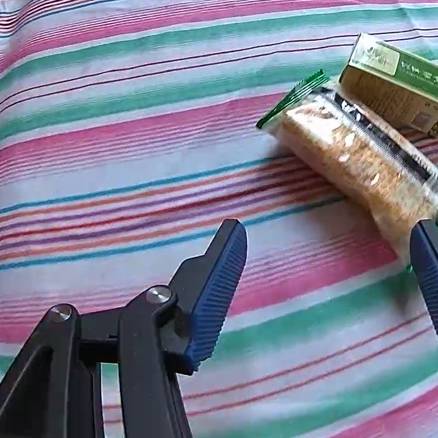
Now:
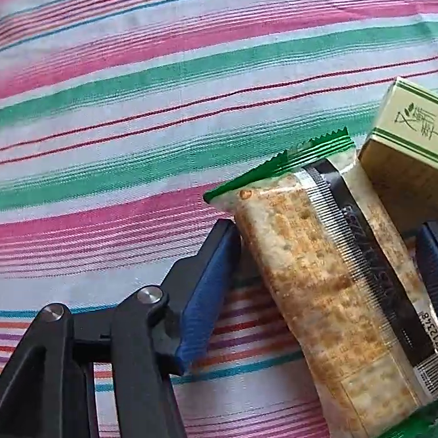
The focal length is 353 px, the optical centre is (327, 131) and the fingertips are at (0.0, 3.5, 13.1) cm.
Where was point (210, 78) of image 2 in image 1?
[262, 33]
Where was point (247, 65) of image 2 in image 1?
[286, 27]
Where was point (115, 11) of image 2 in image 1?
out of view
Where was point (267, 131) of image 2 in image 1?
[307, 65]
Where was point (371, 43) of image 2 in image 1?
[366, 19]
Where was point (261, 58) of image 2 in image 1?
[295, 24]
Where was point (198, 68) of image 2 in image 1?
[252, 27]
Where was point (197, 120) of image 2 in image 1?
[257, 57]
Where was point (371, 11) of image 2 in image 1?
out of view
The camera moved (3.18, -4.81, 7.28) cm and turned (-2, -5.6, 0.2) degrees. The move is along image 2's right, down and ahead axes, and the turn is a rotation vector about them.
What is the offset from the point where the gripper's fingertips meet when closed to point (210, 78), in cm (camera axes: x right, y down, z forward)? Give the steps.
Same point in image 1: (262, 33)
Lens distortion: small
Corrected for the turn = (262, 33) rotated by (2, 5.6, -0.2) degrees = (296, 21)
Shift in x = 296 - 210 = 86 px
Pixels from centre = 296 - 327 = -31 px
Depth = (focal length × move right - pixels from centre × move ahead) / shift = (353 × 3.18 - (-31) × 7.28) / 86 = (1122.54 - (-225.68)) / 86 = 1348.22 / 86 = 15.7 cm
Right of the camera ≈ -5.4 cm
Down from the camera ≈ -2.5 cm
Offset = (right, down, depth) - fingertips = (-5.4, -2.5, 15.7) - (0.0, 3.5, 13.1) = (-5.4, -6.0, 2.6) cm
Between the fingers? no
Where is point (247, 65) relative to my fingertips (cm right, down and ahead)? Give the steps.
Same point in image 1: (286, 27)
Lens distortion: small
Corrected for the turn = (286, 27) rotated by (2, 5.6, -0.2) degrees = (320, 14)
Shift in x = 320 - 247 = 73 px
Pixels from centre = 320 - 327 = -7 px
Depth = (focal length × move right - pixels from centre × move ahead) / shift = (353 × 3.18 - (-7) × 7.28) / 73 = (1122.54 - (-50.96)) / 73 = 1173.5 / 73 = 16.1 cm
Right of the camera ≈ -3.8 cm
Down from the camera ≈ -3.1 cm
Offset = (right, down, depth) - fingertips = (-3.8, -3.1, 16.1) - (0.0, 3.5, 13.1) = (-3.8, -6.6, 3.0) cm
Between the fingers? no
